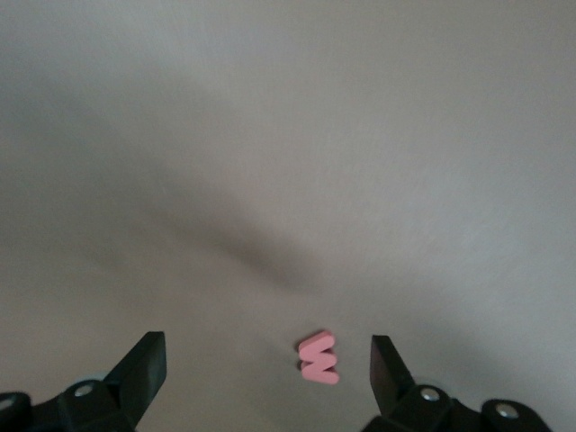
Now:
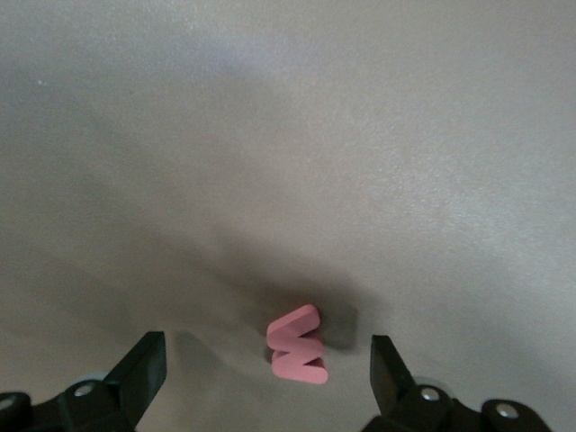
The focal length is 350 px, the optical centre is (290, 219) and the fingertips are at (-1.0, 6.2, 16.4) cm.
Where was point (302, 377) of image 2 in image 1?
[321, 379]
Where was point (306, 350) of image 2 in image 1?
[325, 360]
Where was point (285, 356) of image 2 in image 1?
[311, 365]
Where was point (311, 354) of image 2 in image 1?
[328, 363]
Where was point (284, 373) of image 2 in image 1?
[309, 377]
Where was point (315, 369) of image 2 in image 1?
[330, 374]
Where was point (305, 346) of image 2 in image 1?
[324, 358]
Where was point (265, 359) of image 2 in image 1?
[296, 368]
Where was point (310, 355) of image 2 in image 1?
[328, 363]
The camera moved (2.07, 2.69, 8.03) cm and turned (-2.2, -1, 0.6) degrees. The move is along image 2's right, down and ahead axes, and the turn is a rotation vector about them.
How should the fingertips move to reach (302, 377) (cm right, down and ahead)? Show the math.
In image 1: (321, 379)
Lens distortion: small
Corrected for the turn = (321, 379) rotated by (2.2, 1, -0.6) degrees = (328, 363)
Shift in x = 328 - 302 = 26 px
Pixels from centre = 328 - 290 = 38 px
Depth = (focal length * move right - pixels from centre * move ahead) / shift = (350 * 2.07 - 38 * 8.03) / 26 = (724.5 - 305.14) / 26 = 419.36 / 26 = 16.1 cm
Right of the camera = (x - centre x) * depth / focal length = (302 - 290) * 16.1 / 350 = 0.6 cm
Down from the camera = (y - centre y) * depth / focal length = (377 - 219) * 16.1 / 350 = 7.3 cm
From the fingertips = (right, down, depth) - fingertips = (0.6, 7.3, 16.1) - (-1.0, 6.2, 16.4) = (1.6, 1.1, -0.3) cm
Is that point where the fingertips would close? maybe
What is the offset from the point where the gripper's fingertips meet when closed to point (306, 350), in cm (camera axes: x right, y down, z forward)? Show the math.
In image 1: (325, 360)
Lens distortion: small
Corrected for the turn = (325, 360) rotated by (2.2, 1, -0.6) degrees = (332, 344)
Shift in x = 332 - 306 = 26 px
Pixels from centre = 332 - 290 = 42 px
Depth = (focal length * move right - pixels from centre * move ahead) / shift = (350 * 2.07 - 42 * 8.03) / 26 = (724.5 - 337.26) / 26 = 387.24 / 26 = 14.9 cm
Right of the camera = (x - centre x) * depth / focal length = (306 - 290) * 14.9 / 350 = 0.7 cm
Down from the camera = (y - centre y) * depth / focal length = (350 - 219) * 14.9 / 350 = 5.6 cm
From the fingertips = (right, down, depth) - fingertips = (0.7, 5.6, 14.9) - (-1.0, 6.2, 16.4) = (1.7, -0.6, -1.5) cm
Is that point where the fingertips would close? yes
